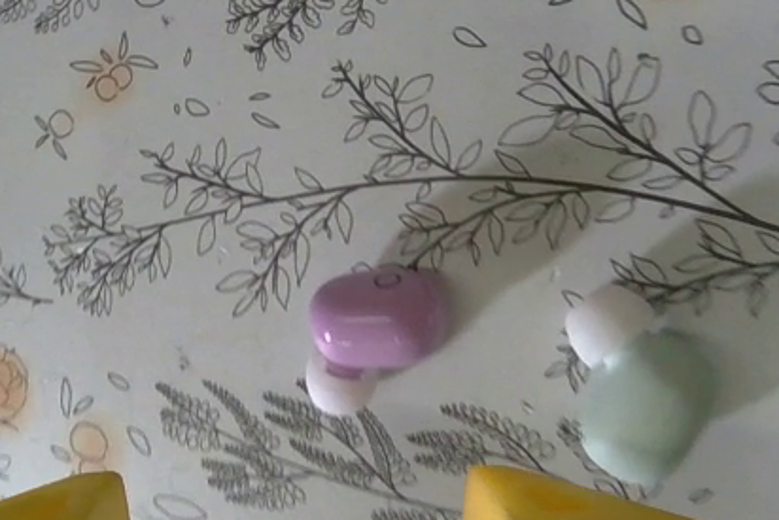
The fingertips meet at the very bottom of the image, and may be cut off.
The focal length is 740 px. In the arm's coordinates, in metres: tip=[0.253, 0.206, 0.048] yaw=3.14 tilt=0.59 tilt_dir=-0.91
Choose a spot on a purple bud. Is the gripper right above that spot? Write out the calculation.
Purple bud: pixel (379, 318)
Where the gripper would land: (374, 436)
Gap right in the image: about 0.005 m
Gap up in the image: about 0.022 m
Image right, in the arm's axes = (cos(yaw), sin(yaw)) = (cos(3.14), sin(3.14)) = (-1.000, 0.002)
Image up, in the arm's axes = (-sin(yaw), cos(yaw)) = (-0.002, -1.000)
Move = gap right * image right + gap up * image up = 0.005 * (-1.000, 0.002) + 0.022 * (-0.002, -1.000) = (-0.005, -0.022) m
Target = tip + move = (0.253, 0.206) + (-0.005, -0.022) = (0.248, 0.184) m
Length of the move = sqrt((-0.005)^2 + (-0.022)^2) = 0.023 m
Lined up (within 0.02 m)? 0.023 >= 0.02, so no
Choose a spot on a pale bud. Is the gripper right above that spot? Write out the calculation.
Pale bud: pixel (643, 405)
Where the gripper would land: (374, 436)
Gap right in the image: about 0.042 m
Gap up in the image: about 0.008 m
Image right, in the arm's axes = (cos(yaw), sin(yaw)) = (cos(3.14), sin(3.14)) = (-1.000, 0.002)
Image up, in the arm's axes = (-sin(yaw), cos(yaw)) = (-0.002, -1.000)
Move = gap right * image right + gap up * image up = 0.042 * (-1.000, 0.002) + 0.008 * (-0.002, -1.000) = (-0.042, -0.008) m
Target = tip + move = (0.253, 0.206) + (-0.042, -0.008) = (0.211, 0.198) m
Length of the move = sqrt((-0.042)^2 + (-0.008)^2) = 0.043 m
Lined up (within 0.02 m)? 0.043 >= 0.02, so no
